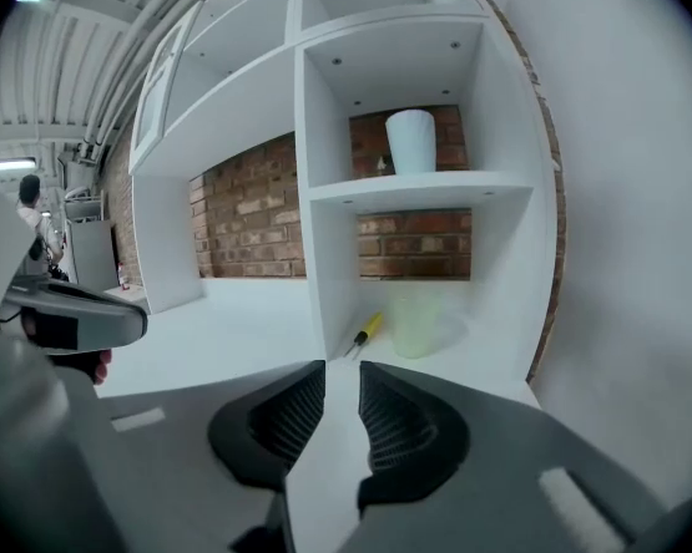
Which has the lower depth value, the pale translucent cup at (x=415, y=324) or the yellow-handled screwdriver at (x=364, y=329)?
The pale translucent cup, I think.
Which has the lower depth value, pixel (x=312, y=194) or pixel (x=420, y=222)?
Pixel (x=312, y=194), I think.
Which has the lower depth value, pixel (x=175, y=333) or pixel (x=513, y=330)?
Pixel (x=513, y=330), I think.
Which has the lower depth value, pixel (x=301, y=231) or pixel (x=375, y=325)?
Pixel (x=375, y=325), I think.
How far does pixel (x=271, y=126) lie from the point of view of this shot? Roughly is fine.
The camera is 0.40 metres from pixel (x=271, y=126).
